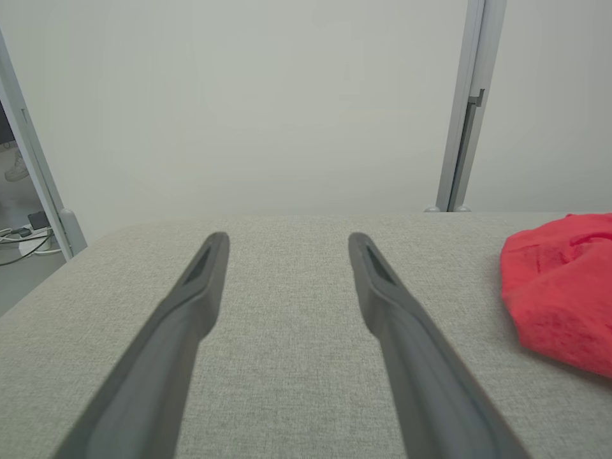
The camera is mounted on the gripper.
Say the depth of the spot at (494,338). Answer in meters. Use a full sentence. The camera sees the spot at (494,338) at a depth of 0.242 m.
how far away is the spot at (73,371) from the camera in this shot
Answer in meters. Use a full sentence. The camera sees the spot at (73,371) at a depth of 0.234 m.
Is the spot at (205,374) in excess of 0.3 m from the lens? no
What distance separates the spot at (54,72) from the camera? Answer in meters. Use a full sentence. The distance between the lens and the spot at (54,72) is 0.645 m.
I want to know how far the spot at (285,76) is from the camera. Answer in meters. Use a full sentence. Seen from the camera, the spot at (285,76) lies at a depth of 0.626 m.
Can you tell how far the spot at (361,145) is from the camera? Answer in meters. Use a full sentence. The photo places the spot at (361,145) at a depth of 0.685 m.
